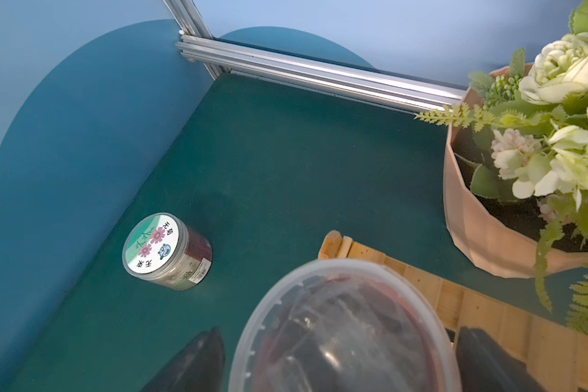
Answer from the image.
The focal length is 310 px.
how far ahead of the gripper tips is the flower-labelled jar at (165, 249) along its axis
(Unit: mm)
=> 260
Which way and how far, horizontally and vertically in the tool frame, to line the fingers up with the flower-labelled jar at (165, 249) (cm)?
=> left: 23, down: 18
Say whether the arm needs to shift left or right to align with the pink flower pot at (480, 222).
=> right
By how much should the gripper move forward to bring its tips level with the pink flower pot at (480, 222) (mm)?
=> 170
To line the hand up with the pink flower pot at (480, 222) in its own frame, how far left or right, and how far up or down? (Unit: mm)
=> right: 130, down: 72
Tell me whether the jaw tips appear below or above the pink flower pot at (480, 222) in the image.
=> below
